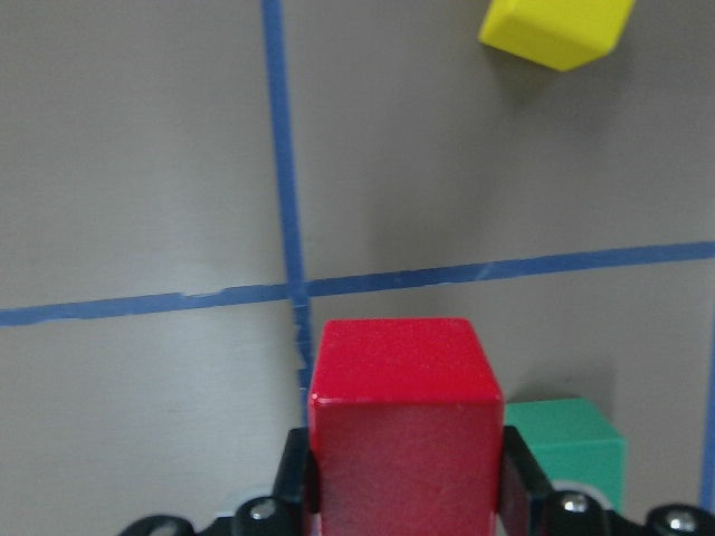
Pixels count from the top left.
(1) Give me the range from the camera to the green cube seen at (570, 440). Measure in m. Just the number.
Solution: 0.258
